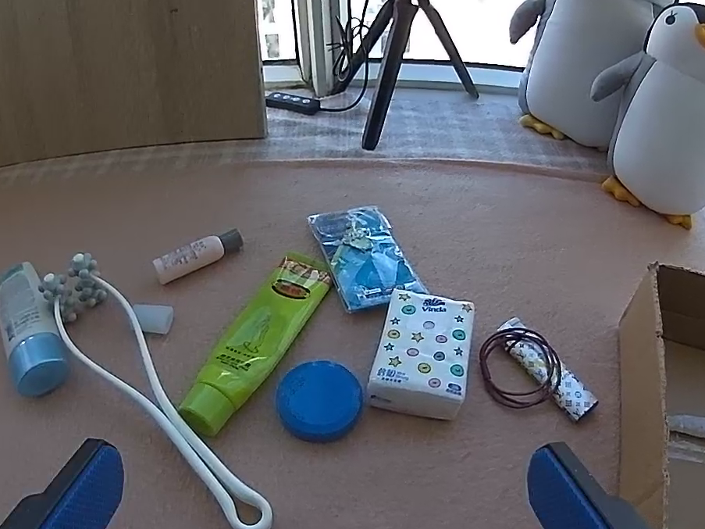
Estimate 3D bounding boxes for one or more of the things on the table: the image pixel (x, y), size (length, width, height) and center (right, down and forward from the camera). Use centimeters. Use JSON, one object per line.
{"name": "cardboard box", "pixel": [419, 366], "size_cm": [7.3, 5.3, 2.8], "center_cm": [4.3, 5.7, 28.5]}
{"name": "blue round lid", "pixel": [38, 365], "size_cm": [4.5, 3.2, 3.0], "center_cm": [-21.2, 6.8, 27.6]}
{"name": "green tube", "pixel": [248, 351], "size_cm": [15.2, 3.9, 2.4], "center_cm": [-5.9, 4.4, 30.2]}
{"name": "small white bottle", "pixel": [203, 251], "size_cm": [7.0, 1.6, 1.9], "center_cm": [-11.6, -0.5, 35.6]}

